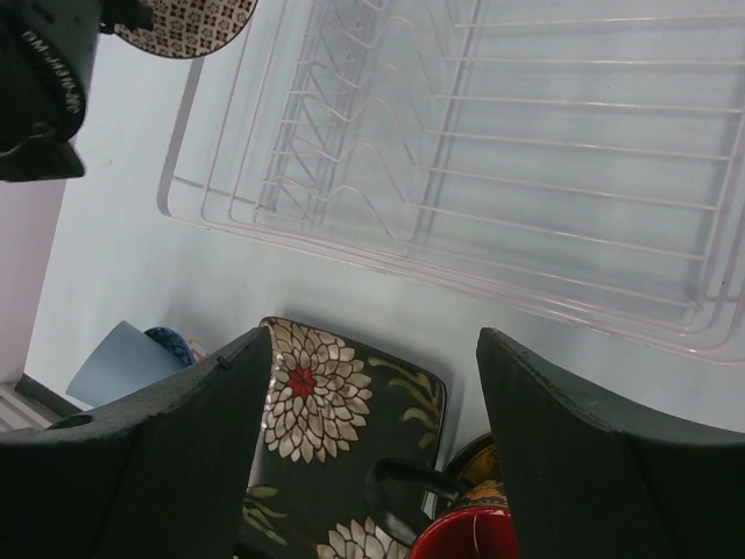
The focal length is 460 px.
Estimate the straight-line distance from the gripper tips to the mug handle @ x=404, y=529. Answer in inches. Right now, the mug handle @ x=404, y=529 is 6.1 inches from the gripper tips.
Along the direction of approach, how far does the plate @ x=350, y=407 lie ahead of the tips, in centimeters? The axial distance from the jaws to the plate @ x=350, y=407 is 7.3 centimeters.
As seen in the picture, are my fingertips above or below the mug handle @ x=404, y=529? The fingertips appear above the mug handle @ x=404, y=529 in the picture.
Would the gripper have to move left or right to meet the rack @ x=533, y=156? To reach the rack @ x=533, y=156, the hand has to go right.
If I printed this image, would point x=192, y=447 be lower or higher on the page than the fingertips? In the image, point x=192, y=447 appears lower than the fingertips.
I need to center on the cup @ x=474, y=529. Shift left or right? Horizontally, the cup @ x=474, y=529 is offset from the gripper to the right.
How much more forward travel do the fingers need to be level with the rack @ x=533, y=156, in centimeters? The axial distance from the jaws to the rack @ x=533, y=156 is 20.3 centimeters.
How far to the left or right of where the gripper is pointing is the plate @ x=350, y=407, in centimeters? The left-right offset of the plate @ x=350, y=407 with respect to the end effector is 2.0 centimeters left.
